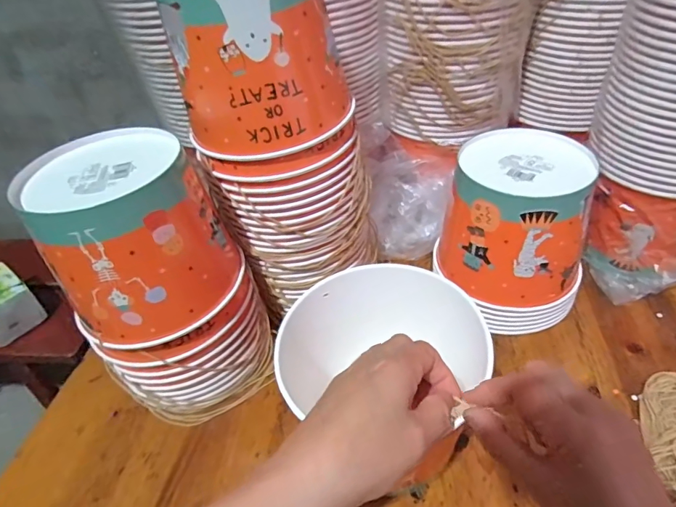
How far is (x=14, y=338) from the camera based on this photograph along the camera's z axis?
850 mm

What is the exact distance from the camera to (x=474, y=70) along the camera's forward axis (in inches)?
19.00

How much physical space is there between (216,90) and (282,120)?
0.187 feet

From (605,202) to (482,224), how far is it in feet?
0.57

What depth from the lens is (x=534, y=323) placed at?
0.46m

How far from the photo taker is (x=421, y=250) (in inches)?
21.86

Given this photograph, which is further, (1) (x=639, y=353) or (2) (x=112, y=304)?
(1) (x=639, y=353)

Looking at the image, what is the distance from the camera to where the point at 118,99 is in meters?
0.96

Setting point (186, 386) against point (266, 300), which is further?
point (266, 300)

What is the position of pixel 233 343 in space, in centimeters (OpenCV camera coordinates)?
(-10.7, 9.3, 44.9)

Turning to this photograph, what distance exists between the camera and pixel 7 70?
0.98 meters

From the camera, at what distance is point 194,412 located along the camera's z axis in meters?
0.46

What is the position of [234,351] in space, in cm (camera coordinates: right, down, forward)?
(-10.7, 10.2, 45.1)

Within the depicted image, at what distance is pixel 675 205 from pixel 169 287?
0.50m

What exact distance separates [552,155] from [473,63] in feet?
0.46

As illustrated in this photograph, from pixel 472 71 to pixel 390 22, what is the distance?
11.1 cm

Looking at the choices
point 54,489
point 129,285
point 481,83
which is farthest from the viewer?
point 481,83

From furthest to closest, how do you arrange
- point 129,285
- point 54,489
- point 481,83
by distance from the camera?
point 481,83
point 54,489
point 129,285

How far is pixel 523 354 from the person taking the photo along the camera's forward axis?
453 millimetres

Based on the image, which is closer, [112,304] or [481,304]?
[112,304]

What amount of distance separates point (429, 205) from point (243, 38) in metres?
0.31

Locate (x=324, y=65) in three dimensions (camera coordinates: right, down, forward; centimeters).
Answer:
(-1.1, -16.3, 37.3)

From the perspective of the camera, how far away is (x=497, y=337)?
47.6cm
